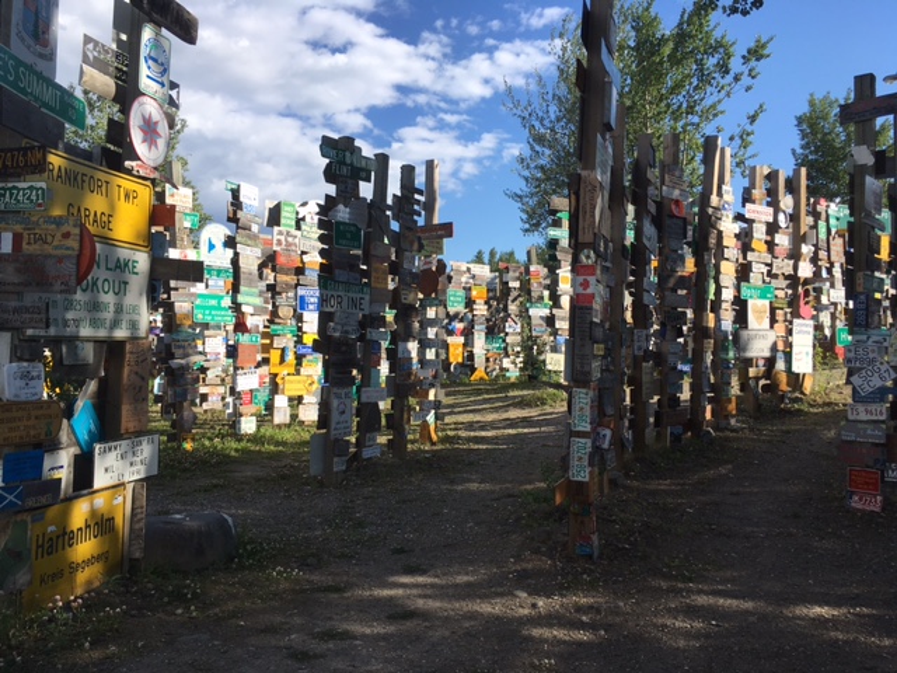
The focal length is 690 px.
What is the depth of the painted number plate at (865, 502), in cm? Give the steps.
Edge pixels: (847, 500), (883, 504)
Physical size ≈ 37.4 cm
Apparent size = √((883 - 847)² + (504 - 500)²) = 36 px
Distance = focal length × physical size / apparent size = 690 × 37.4 / 36 = 716.8 cm
